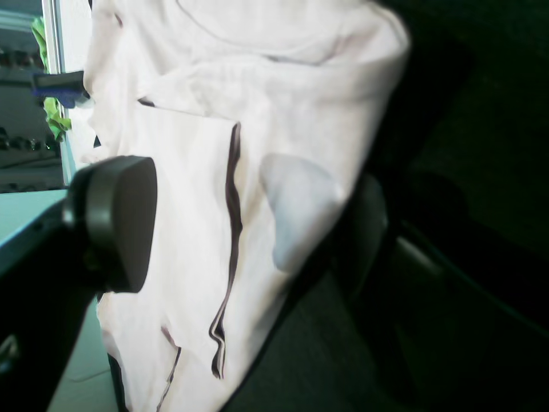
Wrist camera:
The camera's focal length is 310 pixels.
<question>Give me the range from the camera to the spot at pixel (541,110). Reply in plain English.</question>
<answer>Estimated at 0.07 m.</answer>
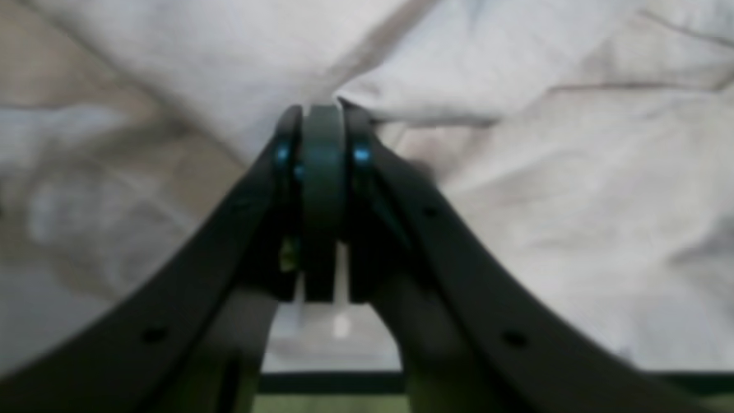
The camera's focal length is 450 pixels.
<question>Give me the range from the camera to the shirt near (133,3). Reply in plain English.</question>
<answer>Estimated at 0.12 m.</answer>
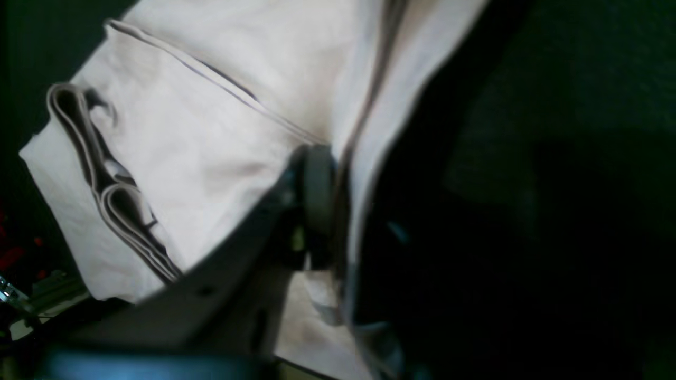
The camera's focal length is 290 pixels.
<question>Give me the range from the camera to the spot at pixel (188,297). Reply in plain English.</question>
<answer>Estimated at 0.05 m.</answer>
